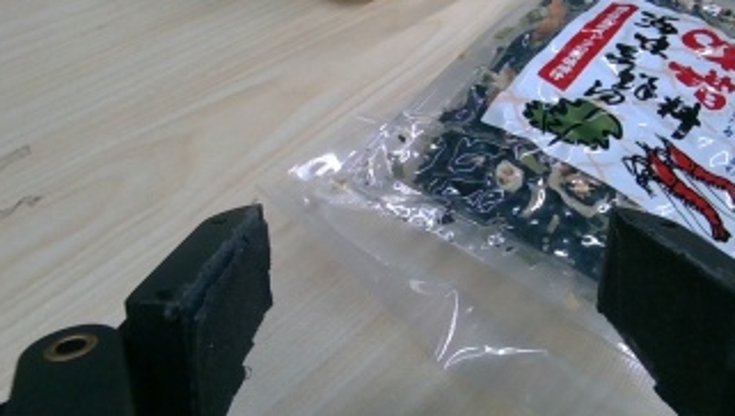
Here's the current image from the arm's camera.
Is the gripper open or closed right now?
The gripper is open, with a wide gap between its fingers.
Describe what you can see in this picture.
A clear packet of dark, mixed dried food lies on a pale wooden surface. Its white label has Japanese writing, a green leaf and red shrimp drawn on it. Two black gripper fingers reach in from the lower left and the right.
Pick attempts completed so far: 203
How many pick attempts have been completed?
203 pick attempts.
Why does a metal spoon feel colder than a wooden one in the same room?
Metal conducts heat away from your hand faster than wood does.
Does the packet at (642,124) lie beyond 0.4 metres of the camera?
No.
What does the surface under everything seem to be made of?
Light-coloured wood, or something with a wood-grain finish.
